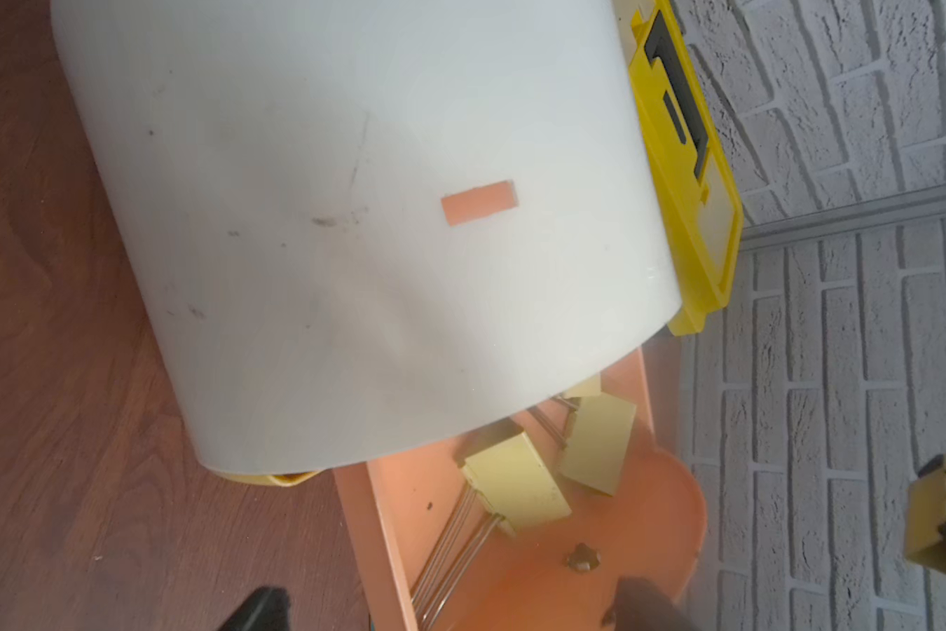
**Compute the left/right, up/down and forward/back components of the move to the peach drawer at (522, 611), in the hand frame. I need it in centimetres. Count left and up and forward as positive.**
-3, -10, +6

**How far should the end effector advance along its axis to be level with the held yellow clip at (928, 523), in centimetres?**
9

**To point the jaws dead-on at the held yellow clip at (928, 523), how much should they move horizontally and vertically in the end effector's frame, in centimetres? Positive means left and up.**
-21, -8

